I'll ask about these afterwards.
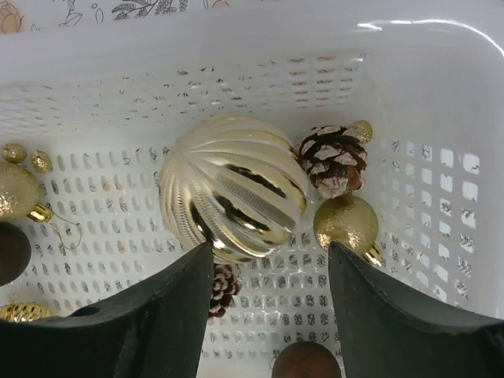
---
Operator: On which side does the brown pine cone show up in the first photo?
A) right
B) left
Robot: A) right
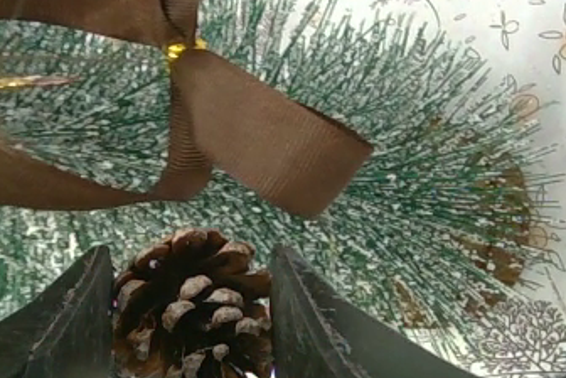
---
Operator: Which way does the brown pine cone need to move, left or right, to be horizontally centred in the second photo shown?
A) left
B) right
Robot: B) right
